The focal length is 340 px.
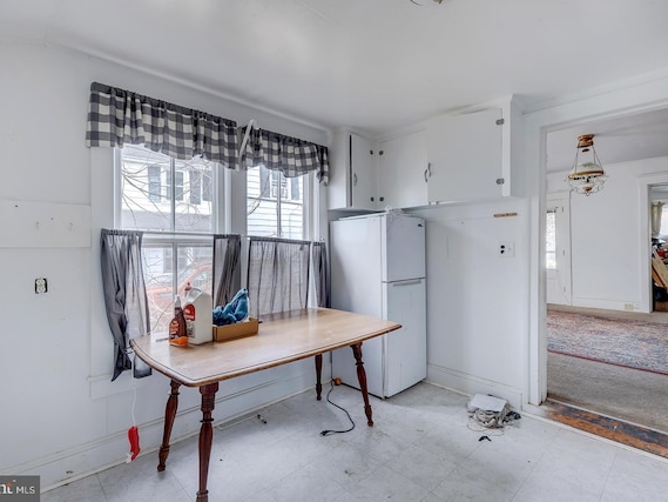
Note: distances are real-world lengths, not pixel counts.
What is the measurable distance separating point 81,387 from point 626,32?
347 cm

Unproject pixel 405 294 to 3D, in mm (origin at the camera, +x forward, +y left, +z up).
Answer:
(2938, -628, -379)

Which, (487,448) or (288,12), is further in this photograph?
(487,448)

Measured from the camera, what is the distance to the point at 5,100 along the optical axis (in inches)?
66.6

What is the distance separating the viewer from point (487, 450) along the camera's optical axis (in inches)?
82.6

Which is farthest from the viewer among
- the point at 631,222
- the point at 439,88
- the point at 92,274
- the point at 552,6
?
the point at 631,222

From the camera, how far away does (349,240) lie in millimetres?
3054

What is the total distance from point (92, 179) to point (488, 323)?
3.01 m

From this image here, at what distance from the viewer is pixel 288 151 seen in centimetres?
284

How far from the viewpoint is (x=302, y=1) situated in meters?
1.50

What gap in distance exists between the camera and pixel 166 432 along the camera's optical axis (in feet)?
6.26

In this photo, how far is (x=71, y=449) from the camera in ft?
6.00

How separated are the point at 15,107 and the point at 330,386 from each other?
2.89 metres

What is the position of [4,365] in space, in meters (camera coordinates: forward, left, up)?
(1.68, 1.64, -0.57)

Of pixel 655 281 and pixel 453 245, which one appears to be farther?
pixel 655 281

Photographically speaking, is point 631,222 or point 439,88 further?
point 631,222

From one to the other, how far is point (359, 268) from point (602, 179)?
506 cm

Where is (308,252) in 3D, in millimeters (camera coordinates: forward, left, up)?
(2999, 228, -10)

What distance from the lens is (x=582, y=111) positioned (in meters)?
2.41

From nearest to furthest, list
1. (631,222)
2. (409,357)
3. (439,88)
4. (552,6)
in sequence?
1. (552,6)
2. (439,88)
3. (409,357)
4. (631,222)

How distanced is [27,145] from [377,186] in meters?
2.60

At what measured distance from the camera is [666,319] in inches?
205

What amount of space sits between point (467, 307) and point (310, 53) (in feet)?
7.62
